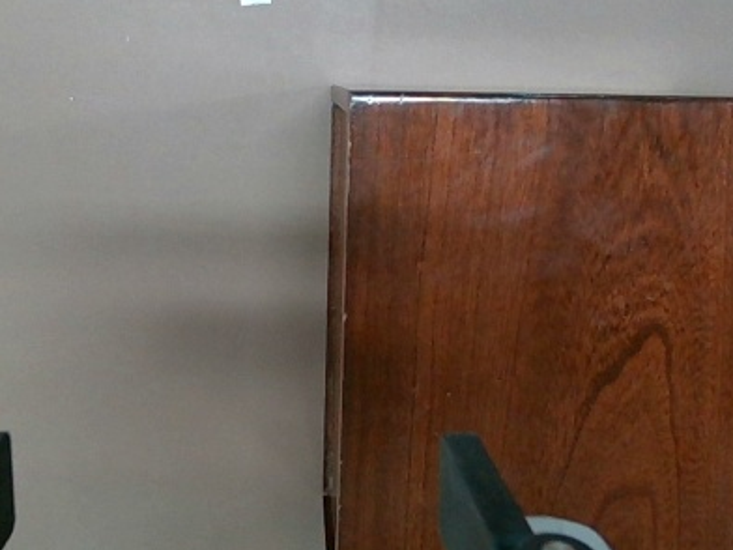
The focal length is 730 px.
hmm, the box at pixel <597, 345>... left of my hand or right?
right

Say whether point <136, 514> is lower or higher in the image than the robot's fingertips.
lower

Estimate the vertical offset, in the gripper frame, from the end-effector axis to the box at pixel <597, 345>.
down 1.4 inches

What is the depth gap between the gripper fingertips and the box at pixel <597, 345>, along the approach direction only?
around 7.8 inches

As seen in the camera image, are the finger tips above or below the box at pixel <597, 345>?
below

